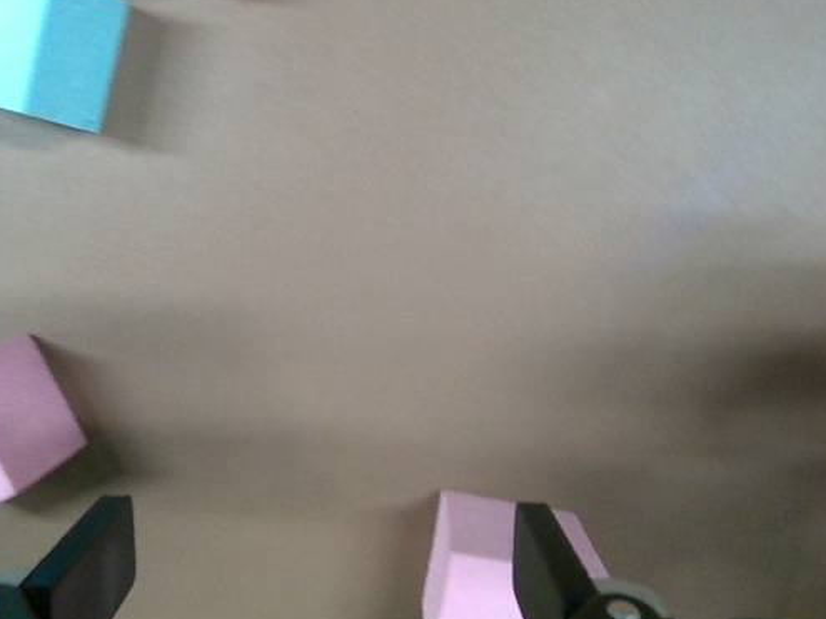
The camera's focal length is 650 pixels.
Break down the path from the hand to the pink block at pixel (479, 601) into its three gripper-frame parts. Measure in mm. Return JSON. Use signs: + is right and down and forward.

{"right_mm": 53, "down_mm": 62, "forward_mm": 75}

